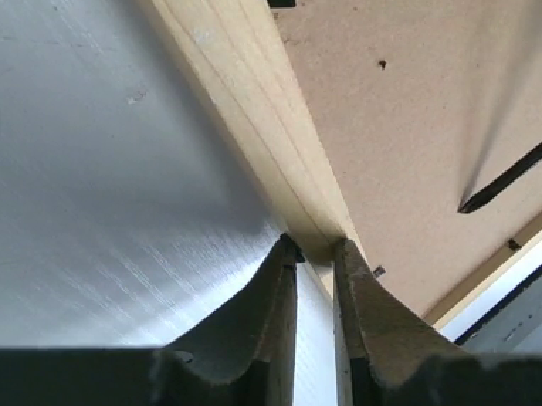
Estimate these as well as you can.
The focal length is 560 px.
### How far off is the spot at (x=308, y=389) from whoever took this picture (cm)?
25.3 centimetres

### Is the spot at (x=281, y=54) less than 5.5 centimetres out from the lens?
no

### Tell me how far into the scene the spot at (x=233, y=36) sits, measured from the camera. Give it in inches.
3.8 inches

